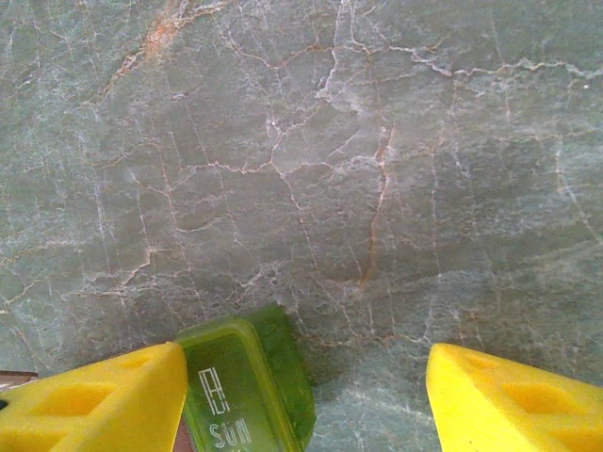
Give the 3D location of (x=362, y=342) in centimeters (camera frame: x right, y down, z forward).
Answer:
(1.6, 3.3, 10.1)

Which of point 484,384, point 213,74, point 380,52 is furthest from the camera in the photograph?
point 213,74

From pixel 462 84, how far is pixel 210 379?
0.309 ft

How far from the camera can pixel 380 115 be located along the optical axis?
9.4 centimetres

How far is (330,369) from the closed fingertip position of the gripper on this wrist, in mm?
16

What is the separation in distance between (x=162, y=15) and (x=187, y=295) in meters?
0.093

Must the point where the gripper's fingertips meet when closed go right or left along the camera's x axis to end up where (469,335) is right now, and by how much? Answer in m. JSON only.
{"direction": "right", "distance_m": 0.040}

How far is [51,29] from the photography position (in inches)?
5.54

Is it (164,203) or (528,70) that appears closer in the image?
(528,70)

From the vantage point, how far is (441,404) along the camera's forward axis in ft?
0.280

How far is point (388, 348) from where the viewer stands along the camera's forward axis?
3.87 inches

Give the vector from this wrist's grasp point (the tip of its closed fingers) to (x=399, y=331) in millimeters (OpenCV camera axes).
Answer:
(24, -6, 3)

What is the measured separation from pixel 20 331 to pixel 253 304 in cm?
12.6

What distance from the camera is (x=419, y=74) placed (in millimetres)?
90

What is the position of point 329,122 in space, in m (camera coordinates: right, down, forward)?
(0.006, -0.027, 0.100)

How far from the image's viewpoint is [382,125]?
9.4cm

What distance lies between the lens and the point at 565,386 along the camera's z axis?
6.8 cm

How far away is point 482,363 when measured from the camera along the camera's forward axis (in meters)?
0.079

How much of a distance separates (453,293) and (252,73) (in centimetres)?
8.2

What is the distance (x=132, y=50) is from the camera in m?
0.125

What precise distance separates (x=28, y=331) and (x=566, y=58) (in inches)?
8.47

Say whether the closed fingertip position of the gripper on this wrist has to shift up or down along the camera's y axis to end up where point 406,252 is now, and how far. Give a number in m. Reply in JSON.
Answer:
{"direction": "up", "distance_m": 0.028}

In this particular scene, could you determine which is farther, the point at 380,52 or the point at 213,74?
the point at 213,74

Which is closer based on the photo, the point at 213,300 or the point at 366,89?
the point at 366,89

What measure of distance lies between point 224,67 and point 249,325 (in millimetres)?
76

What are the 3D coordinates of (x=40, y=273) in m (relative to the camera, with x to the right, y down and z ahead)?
(-0.113, 0.022, 0.156)

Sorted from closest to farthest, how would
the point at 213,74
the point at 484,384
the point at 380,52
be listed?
the point at 484,384 → the point at 380,52 → the point at 213,74
